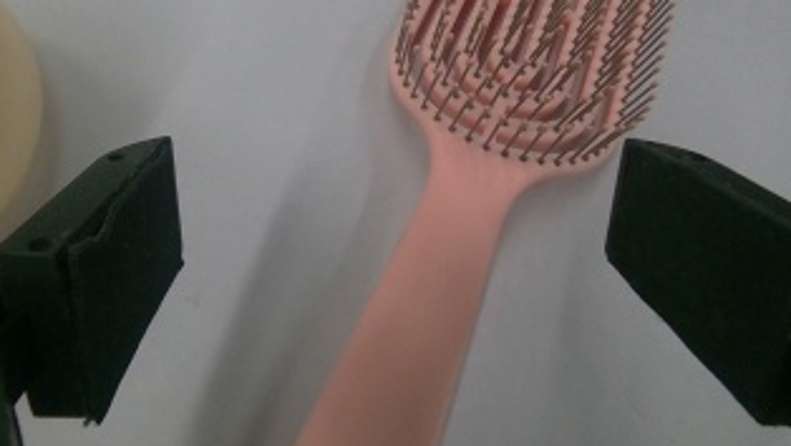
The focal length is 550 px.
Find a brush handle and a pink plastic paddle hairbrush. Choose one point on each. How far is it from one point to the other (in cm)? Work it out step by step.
Brush handle: pixel (376, 419), depth ~ 11.5 cm
Pink plastic paddle hairbrush: pixel (527, 46), depth ~ 16.1 cm
Gap in the image plane ~ 10.0 cm
Depth gap = 16.1 - 11.5 = 4.6 cm
Distance = sqrt(gap in the image plane**2 + depth gap**2) = sqrt(10.0**2 + 4.6**2) = 11.0 cm
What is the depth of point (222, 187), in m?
0.158
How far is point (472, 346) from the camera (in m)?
0.143
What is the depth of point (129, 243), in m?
0.080
